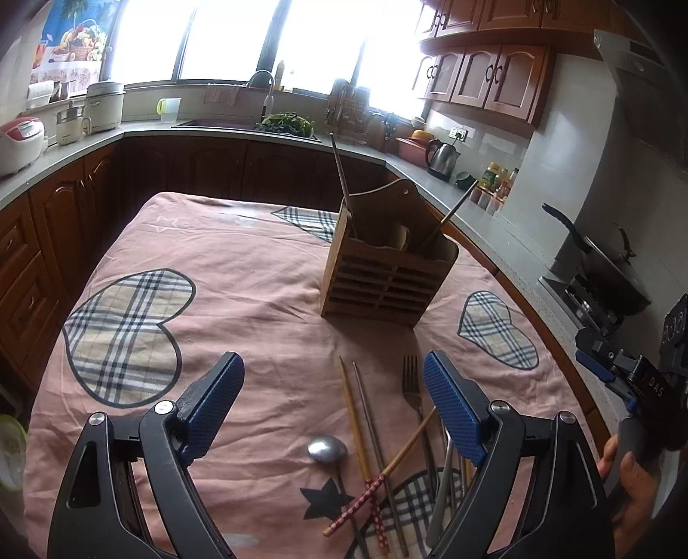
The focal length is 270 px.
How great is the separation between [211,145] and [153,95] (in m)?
0.913

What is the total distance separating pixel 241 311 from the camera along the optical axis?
0.310m

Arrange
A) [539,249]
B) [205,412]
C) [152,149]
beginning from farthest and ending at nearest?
1. [152,149]
2. [539,249]
3. [205,412]

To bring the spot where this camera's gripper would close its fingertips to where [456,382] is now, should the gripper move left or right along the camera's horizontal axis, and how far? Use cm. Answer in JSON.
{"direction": "right", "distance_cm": 4.7}

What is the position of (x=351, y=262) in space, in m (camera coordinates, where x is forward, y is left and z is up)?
(0.303, -0.023, 0.022)

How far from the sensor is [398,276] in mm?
317

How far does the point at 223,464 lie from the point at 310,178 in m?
1.330

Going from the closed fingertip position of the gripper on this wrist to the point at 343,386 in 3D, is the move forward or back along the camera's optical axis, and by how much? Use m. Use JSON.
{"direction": "forward", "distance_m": 0.138}

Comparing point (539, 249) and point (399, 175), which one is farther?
point (399, 175)

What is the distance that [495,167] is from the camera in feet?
3.739

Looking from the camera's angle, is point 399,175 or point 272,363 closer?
point 272,363

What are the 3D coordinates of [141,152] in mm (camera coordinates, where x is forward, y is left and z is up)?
(992, 980, 670)

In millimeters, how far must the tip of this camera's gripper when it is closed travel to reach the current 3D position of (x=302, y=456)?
136

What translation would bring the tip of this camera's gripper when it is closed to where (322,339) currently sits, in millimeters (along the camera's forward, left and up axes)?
(186, 10, -34)

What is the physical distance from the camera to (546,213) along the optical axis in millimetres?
708

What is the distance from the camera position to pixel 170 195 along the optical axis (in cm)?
49.5

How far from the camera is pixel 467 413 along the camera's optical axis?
2.77 inches

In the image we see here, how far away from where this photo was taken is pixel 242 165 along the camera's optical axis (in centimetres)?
119.2

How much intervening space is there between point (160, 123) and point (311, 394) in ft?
5.601

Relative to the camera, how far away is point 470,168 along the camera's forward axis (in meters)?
1.358

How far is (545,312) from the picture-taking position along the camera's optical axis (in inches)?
17.81

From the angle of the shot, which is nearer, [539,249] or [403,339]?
[403,339]

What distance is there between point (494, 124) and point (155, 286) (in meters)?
1.648

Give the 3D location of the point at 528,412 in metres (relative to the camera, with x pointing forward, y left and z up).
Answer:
(0.274, -0.289, -0.191)

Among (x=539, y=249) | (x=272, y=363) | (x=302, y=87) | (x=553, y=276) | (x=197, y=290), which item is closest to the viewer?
(x=272, y=363)

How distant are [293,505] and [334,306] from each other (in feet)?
0.792

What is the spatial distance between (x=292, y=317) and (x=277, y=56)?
78.59 inches
